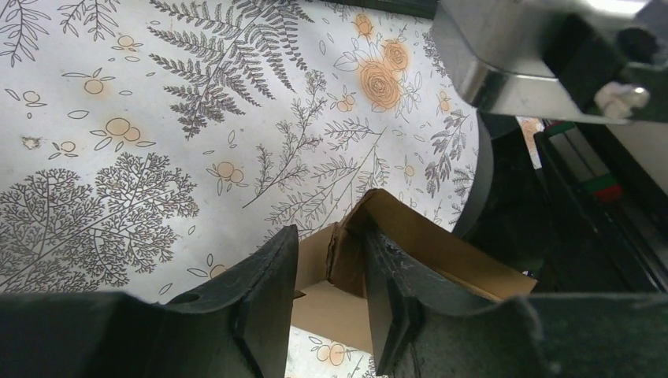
Input: Looking at this photo, is the point at (50, 80) or the open box at (441, 252) farther from where the picture was taken?
[1] the open box at (441, 252)
[2] the point at (50, 80)
Output: 2
Input: Figure out whether the point at (303, 41) or the point at (246, 198) is nearer the camera.
[1] the point at (303, 41)
[2] the point at (246, 198)
Output: 2
Input: Give the depth of the point at (276, 156) relative to the camera.
[1] 22.4 centimetres
[2] 40.1 centimetres
[3] 7.0 centimetres
[4] 12.5 centimetres
Output: 1
Input: how far apart the point at (303, 41) and the open box at (441, 252)
[1] 44.5 centimetres
[2] 29.4 centimetres
[3] 19.5 centimetres
Output: 3
Input: Estimate the distance from the camera to the point at (291, 198).
[1] 22.3 centimetres
[2] 35.8 centimetres
Output: 1
Input: how far away is the point at (451, 245) from the camera in this shot
[1] 52.8 centimetres
[2] 13.8 centimetres
[3] 7.0 centimetres
[4] 27.0 centimetres
Output: 2
